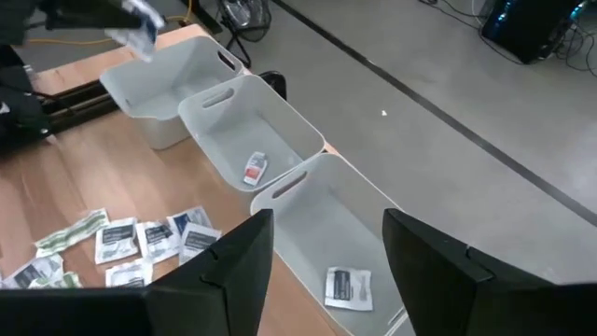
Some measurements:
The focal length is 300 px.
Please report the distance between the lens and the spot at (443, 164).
Approx. 159 centimetres

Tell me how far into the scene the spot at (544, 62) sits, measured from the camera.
Approx. 222 centimetres

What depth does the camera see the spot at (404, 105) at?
Approx. 186 centimetres

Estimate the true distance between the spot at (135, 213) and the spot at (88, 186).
Approx. 9 centimetres

